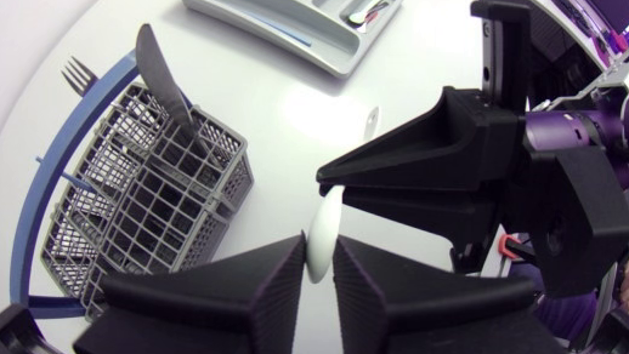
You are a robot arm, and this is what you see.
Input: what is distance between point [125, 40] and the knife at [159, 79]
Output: 0.389 m
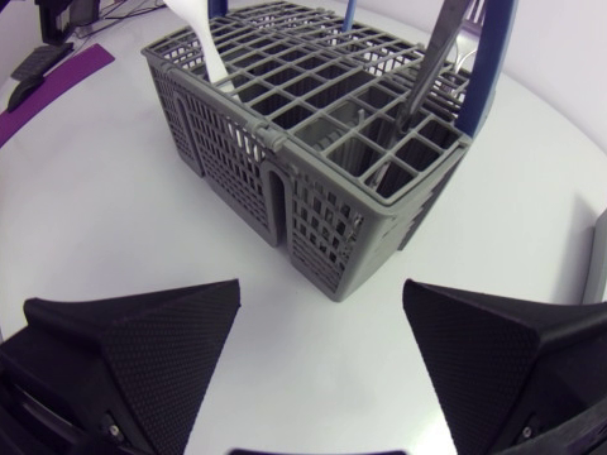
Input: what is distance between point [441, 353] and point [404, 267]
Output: 0.140 m
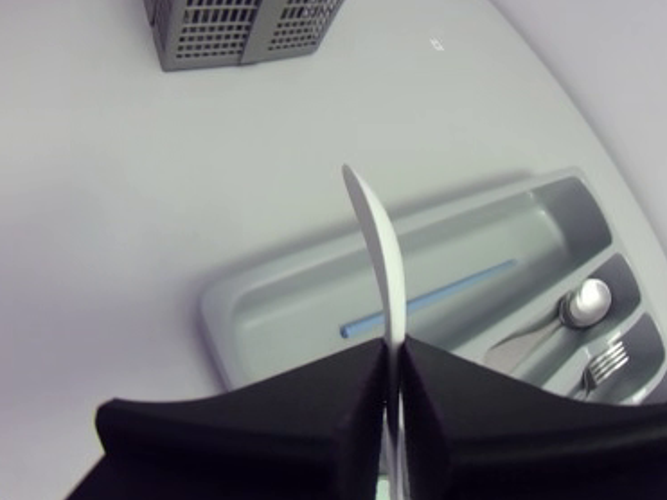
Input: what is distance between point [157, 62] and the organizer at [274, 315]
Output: 0.216 m
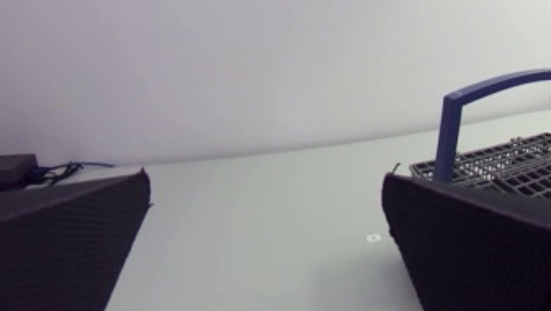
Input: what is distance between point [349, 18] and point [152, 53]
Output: 0.427 m
